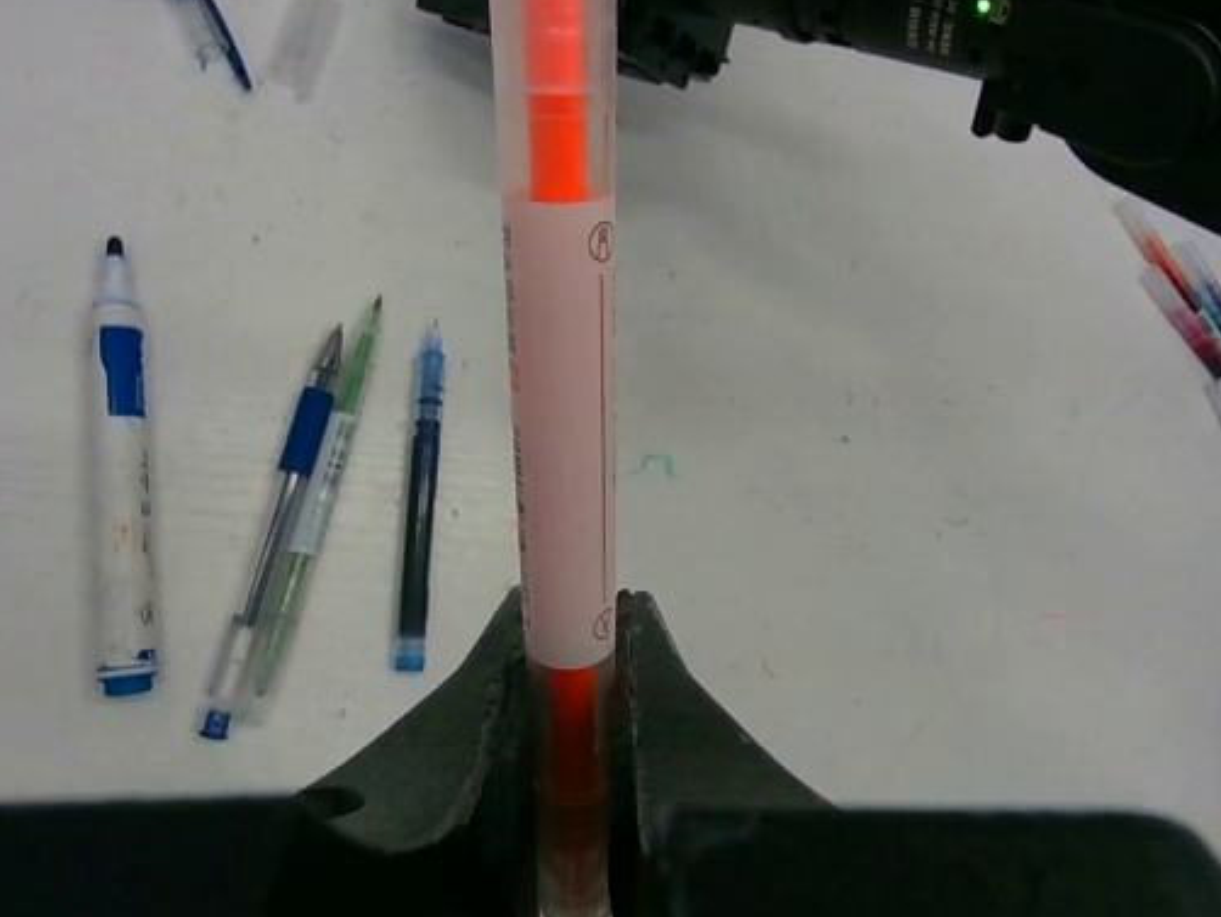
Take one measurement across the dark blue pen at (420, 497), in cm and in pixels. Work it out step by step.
Physical size ≈ 12.3 cm
Edge pixels: (407, 673), (433, 323)
Size in the image = √((433 - 407)² + (673 - 323)²) = 351 px
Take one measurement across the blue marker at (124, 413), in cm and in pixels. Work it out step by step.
Physical size ≈ 13.9 cm
Edge pixels: (121, 239), (129, 696)
Size in the image = √((129 - 121)² + (696 - 239)²) = 457 px
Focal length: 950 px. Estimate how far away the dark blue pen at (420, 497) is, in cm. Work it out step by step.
Depth = focal length × physical size / size in the image = 950 × 12.3 / 351 = 33.3 cm
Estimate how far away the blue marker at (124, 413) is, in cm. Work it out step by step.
Depth = focal length × physical size / size in the image = 950 × 13.9 / 457 = 28.9 cm
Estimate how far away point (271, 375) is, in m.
0.31
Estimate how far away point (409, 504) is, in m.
0.32
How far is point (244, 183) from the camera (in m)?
0.32
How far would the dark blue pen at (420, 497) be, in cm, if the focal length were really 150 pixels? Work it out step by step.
Depth = focal length × physical size / size in the image = 150 × 12.3 / 351 = 5.3 cm
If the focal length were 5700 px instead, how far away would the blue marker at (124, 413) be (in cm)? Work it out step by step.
Depth = focal length × physical size / size in the image = 5700 × 13.9 / 457 = 173.4 cm
